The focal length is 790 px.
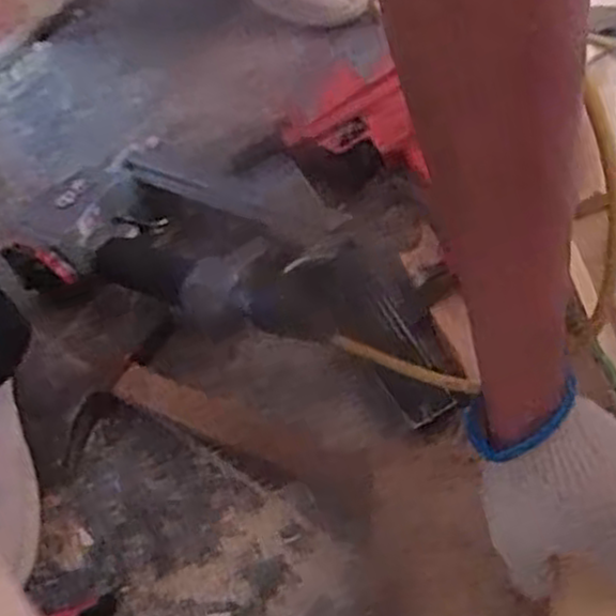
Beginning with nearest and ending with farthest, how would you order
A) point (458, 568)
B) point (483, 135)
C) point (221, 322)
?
point (483, 135) < point (458, 568) < point (221, 322)

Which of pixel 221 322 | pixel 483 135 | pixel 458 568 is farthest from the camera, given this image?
pixel 221 322

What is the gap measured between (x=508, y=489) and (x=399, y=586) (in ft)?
0.49

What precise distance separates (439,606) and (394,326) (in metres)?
0.22

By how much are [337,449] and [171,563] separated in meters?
0.14

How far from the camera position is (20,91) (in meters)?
0.83

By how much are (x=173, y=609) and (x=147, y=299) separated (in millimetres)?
258

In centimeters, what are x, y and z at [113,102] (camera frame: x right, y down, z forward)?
(-17.6, -18.4, 80.9)

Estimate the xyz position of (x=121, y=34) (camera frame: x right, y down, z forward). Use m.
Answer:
(-0.176, -0.257, 0.856)

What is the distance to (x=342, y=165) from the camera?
0.72m

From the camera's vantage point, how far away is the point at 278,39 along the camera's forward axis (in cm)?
83.1

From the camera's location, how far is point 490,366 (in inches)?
14.72

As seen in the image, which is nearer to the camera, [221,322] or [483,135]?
[483,135]

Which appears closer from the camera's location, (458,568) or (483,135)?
(483,135)

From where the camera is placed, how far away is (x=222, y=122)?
29.91 inches

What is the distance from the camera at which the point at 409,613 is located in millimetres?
492

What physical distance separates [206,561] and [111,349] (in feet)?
0.64

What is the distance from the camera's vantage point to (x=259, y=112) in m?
0.78

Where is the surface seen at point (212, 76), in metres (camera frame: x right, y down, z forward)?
(-0.084, -0.208, 0.802)

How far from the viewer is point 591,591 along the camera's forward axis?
0.46 meters

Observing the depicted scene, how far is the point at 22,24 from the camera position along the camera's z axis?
2.833ft

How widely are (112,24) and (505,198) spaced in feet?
2.10
